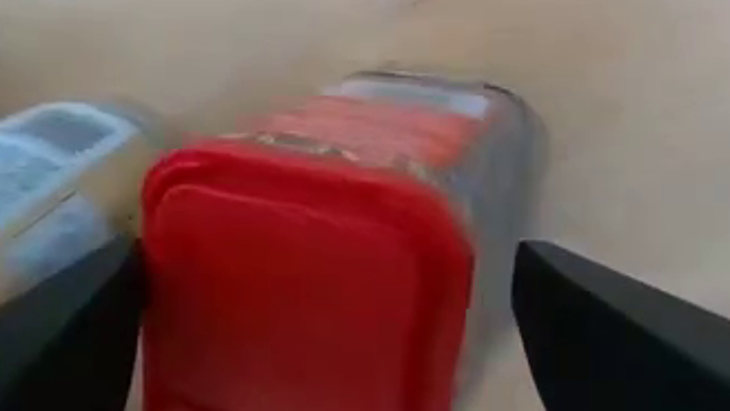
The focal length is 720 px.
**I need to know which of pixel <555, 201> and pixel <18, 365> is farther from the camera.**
pixel <555, 201>

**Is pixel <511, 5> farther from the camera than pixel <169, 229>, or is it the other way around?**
pixel <511, 5>

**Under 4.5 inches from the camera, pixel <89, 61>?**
No

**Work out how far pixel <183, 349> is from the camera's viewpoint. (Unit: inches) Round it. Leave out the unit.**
4

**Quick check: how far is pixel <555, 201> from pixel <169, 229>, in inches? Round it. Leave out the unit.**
5

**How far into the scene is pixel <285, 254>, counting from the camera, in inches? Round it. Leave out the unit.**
4

